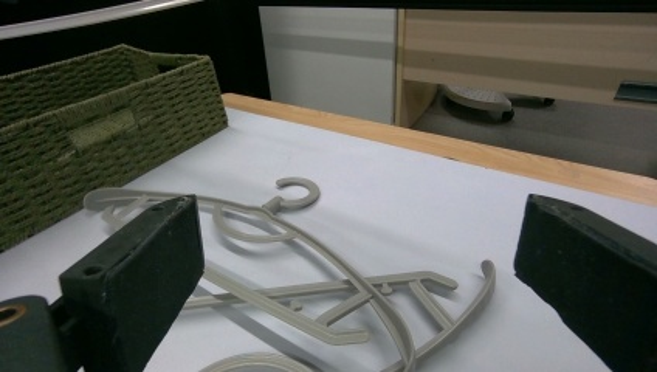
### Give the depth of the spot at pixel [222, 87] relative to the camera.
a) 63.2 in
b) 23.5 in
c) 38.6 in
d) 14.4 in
a

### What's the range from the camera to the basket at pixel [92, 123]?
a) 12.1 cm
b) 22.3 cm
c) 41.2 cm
c

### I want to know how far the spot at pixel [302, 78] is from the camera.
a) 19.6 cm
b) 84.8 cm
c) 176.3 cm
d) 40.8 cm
c

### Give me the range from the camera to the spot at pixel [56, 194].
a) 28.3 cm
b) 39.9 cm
b

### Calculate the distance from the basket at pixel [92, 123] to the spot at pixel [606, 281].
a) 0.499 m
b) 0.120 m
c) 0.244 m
a

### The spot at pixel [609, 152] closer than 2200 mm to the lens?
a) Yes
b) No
a

